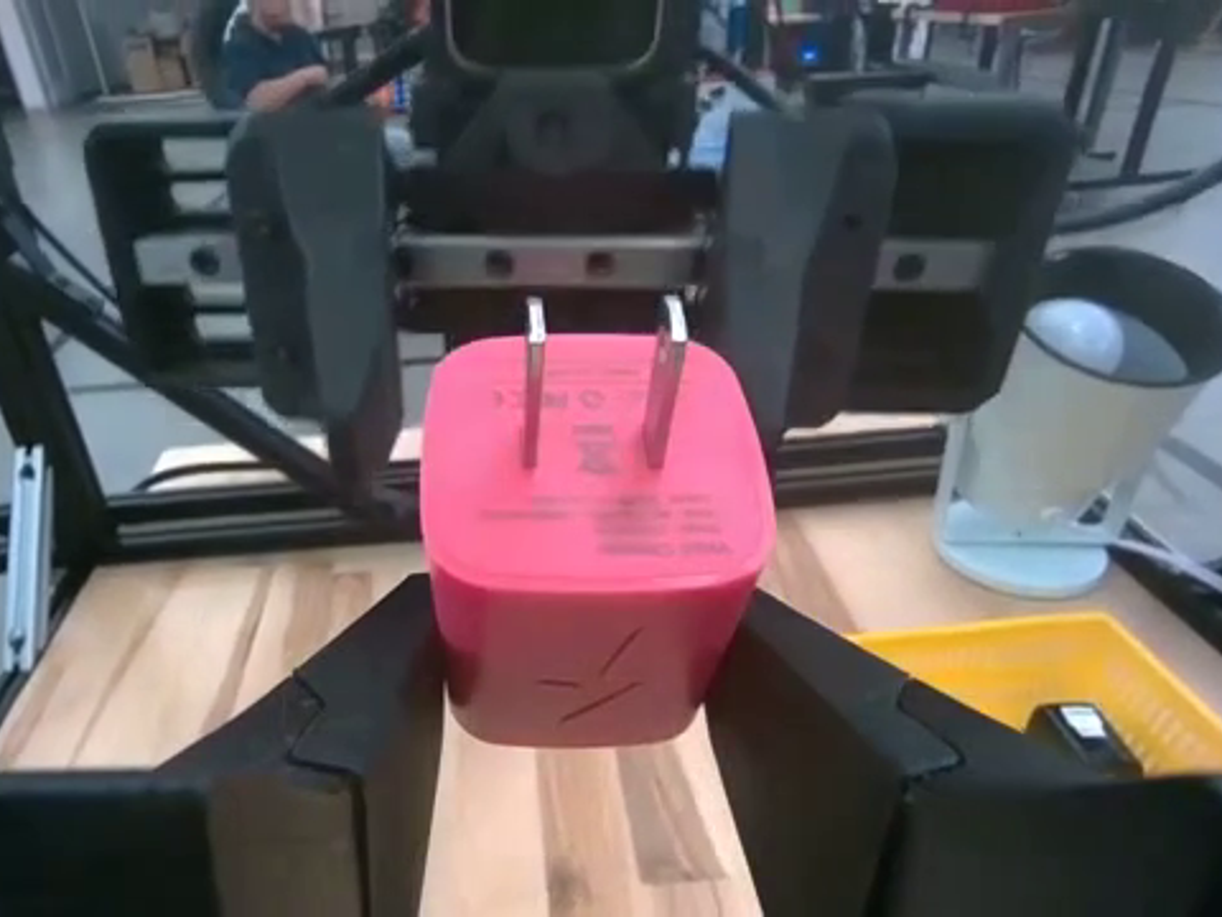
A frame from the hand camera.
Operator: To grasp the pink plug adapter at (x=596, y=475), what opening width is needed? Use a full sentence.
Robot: The real-world width of the pink plug adapter at (x=596, y=475) is close to 3.3 centimeters.
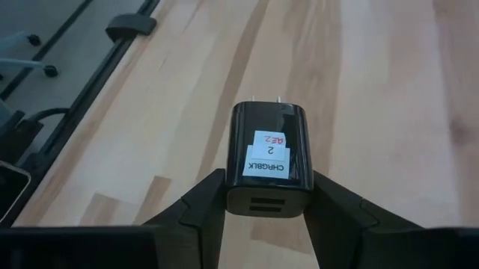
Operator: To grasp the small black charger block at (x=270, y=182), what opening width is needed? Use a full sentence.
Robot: The real-world width of the small black charger block at (x=270, y=182) is close to 2.9 centimeters.
